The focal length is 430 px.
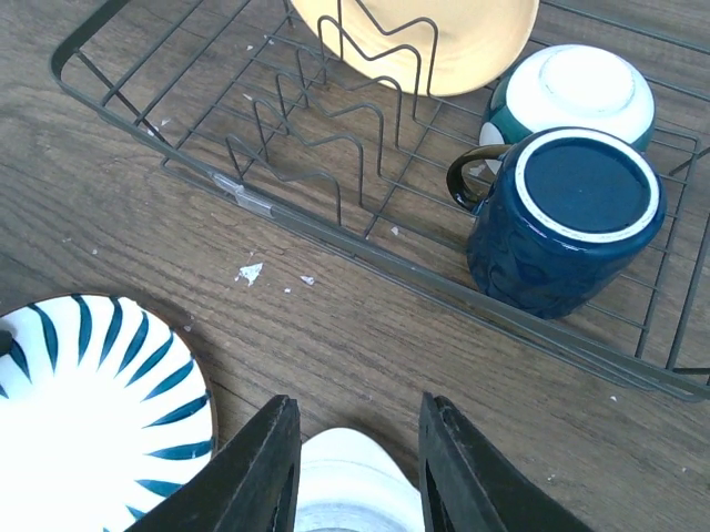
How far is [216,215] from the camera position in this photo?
0.336 meters

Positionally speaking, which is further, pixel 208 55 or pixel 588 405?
pixel 208 55

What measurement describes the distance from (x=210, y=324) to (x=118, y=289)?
7.6cm

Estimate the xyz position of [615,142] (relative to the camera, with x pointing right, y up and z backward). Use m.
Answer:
(0.136, 0.064, -0.223)

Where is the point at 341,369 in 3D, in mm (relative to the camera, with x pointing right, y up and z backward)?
(-8, -69, -290)

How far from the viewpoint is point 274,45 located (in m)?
0.404

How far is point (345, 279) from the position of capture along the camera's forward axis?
314 millimetres

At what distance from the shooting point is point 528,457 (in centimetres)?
26.7

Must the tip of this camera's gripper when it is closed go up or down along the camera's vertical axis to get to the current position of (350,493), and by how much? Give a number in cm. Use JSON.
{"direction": "down", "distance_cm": 9.8}

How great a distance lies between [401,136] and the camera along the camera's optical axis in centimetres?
36.1

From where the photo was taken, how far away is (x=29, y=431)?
278 millimetres

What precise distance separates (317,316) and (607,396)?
0.198m

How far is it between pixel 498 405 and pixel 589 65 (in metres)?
0.228

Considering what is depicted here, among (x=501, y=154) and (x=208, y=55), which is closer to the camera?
(x=501, y=154)

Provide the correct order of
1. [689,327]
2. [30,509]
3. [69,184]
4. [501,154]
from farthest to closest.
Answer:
[69,184], [689,327], [30,509], [501,154]

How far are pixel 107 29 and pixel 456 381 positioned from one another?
1.489 ft

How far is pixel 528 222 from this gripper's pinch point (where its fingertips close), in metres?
0.155

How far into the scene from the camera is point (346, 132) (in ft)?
1.193

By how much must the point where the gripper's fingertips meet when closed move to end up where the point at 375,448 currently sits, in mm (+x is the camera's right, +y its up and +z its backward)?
(11, -69, -150)

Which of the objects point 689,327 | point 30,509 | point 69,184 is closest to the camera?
point 30,509

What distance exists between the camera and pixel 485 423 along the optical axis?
0.902 ft

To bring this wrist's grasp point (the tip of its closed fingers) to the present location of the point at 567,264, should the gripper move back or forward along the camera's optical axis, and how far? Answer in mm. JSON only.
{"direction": "forward", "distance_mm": 118}

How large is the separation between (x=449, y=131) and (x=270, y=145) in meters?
0.151

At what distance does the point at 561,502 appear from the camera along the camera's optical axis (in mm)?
257

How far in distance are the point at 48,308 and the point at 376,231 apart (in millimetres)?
239

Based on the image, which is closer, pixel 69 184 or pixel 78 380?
pixel 78 380

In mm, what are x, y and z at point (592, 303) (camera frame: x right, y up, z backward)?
(169, -26, -303)
